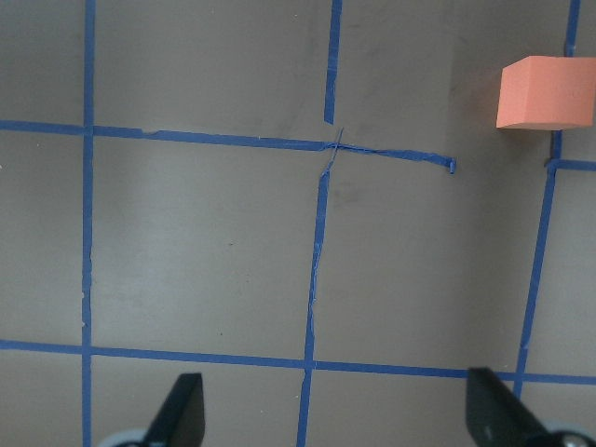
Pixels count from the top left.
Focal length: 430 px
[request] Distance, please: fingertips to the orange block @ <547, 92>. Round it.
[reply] Approx. 0.35m
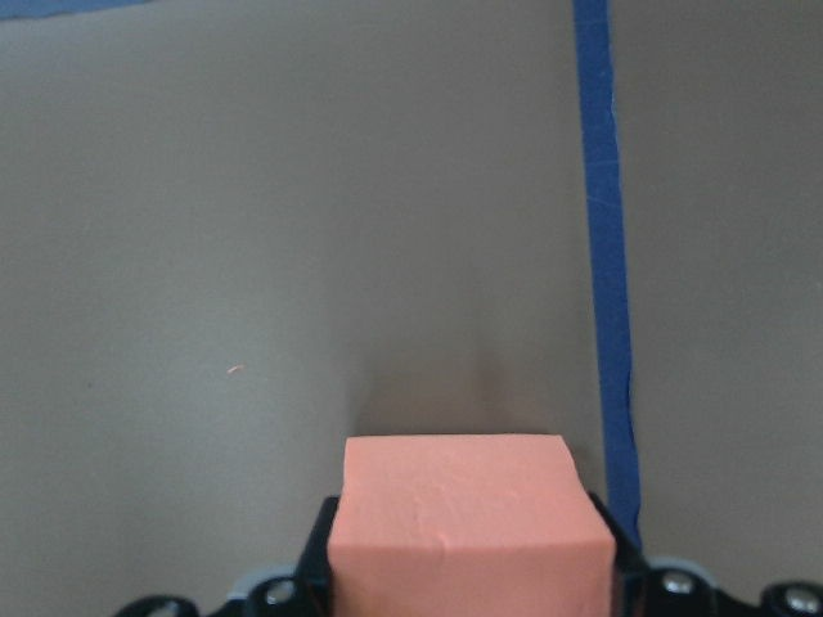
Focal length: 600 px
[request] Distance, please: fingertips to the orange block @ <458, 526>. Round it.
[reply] Approx. 0.04m
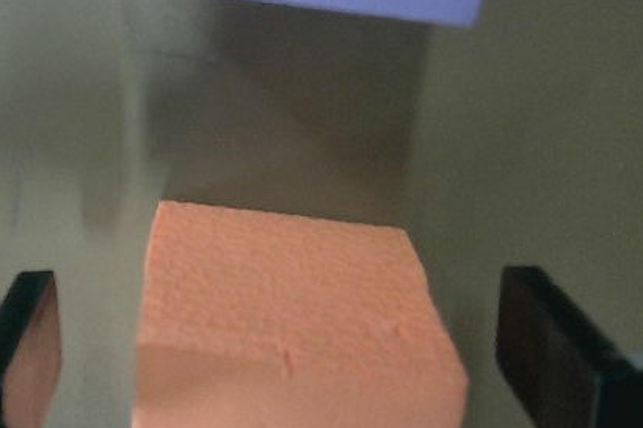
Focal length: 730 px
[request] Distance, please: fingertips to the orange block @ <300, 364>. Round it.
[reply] Approx. 0.04m
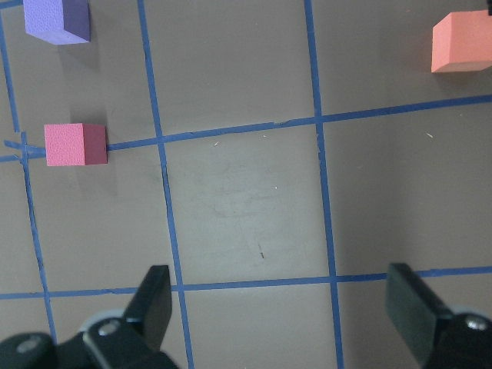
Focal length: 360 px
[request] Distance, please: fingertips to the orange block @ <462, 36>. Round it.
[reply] Approx. 0.41m
